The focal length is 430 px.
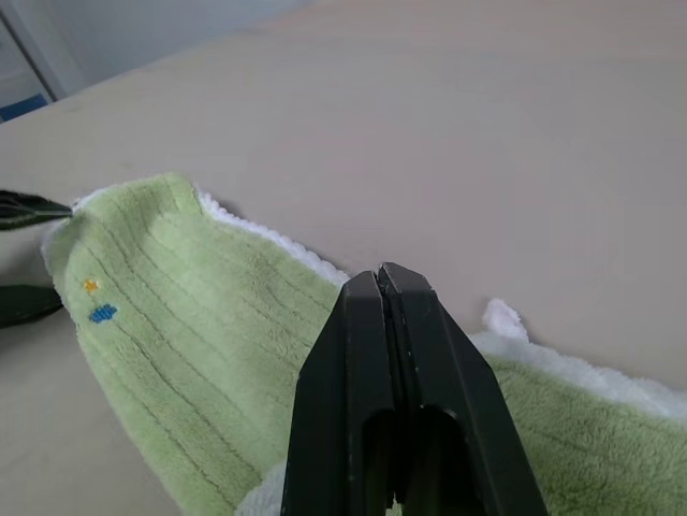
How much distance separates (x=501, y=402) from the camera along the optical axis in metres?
0.06

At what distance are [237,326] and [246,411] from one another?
0.127 ft

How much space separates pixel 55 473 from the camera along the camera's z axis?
5.85 inches

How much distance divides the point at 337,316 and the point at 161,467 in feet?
0.32

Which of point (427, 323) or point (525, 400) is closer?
point (427, 323)

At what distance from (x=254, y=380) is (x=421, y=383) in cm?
10.3

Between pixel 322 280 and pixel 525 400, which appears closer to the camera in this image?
pixel 525 400

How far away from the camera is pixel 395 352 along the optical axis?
6.8cm

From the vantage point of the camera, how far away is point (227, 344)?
166 millimetres

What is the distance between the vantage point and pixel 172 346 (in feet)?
0.57

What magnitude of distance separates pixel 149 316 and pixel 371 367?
0.508 ft

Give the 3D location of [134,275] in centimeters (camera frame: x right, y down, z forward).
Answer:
(-10.2, 0.9, 21.1)

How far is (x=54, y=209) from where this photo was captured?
9.12 inches

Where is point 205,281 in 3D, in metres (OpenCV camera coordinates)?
(-0.062, 0.011, 0.197)

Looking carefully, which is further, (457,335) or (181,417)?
(181,417)

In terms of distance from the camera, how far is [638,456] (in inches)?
3.83

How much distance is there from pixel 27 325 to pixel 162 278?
80 millimetres

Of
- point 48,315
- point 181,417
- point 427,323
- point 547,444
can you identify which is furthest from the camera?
point 48,315

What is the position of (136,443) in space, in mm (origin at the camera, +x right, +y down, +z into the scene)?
(-69, 64, 144)

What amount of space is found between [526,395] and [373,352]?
0.07 m

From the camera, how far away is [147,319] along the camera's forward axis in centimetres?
18.7

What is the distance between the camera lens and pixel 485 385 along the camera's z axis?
6.3 centimetres

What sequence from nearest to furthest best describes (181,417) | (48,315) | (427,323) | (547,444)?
(427,323) → (547,444) → (181,417) → (48,315)
